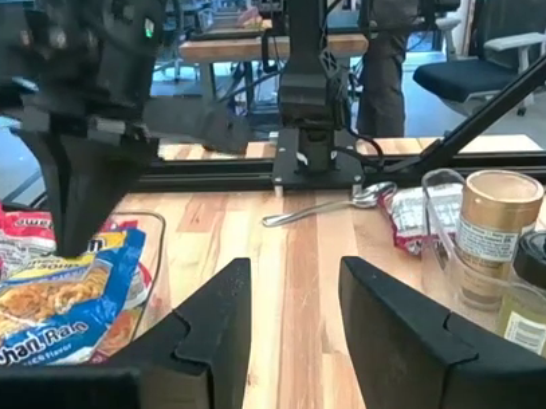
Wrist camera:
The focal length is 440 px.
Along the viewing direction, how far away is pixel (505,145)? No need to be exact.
0.69 metres.

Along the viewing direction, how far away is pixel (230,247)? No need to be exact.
0.51 metres.

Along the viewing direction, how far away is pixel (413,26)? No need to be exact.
1.72 metres.

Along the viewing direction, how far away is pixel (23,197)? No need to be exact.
2.46 metres.

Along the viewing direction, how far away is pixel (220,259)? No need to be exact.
0.49 metres.

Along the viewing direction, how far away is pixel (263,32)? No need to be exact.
1.73 metres.

